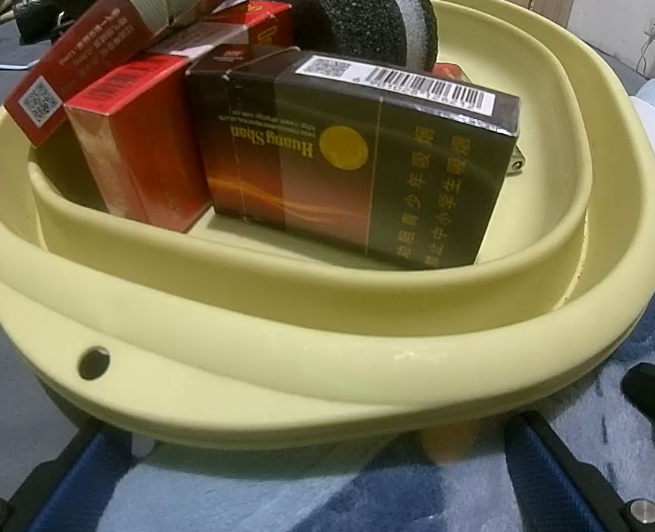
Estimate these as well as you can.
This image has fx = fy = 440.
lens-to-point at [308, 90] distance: 108 mm
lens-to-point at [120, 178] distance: 119 mm
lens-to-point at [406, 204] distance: 122 mm
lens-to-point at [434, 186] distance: 113 mm
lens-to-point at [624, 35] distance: 1403 mm
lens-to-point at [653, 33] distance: 1286 mm
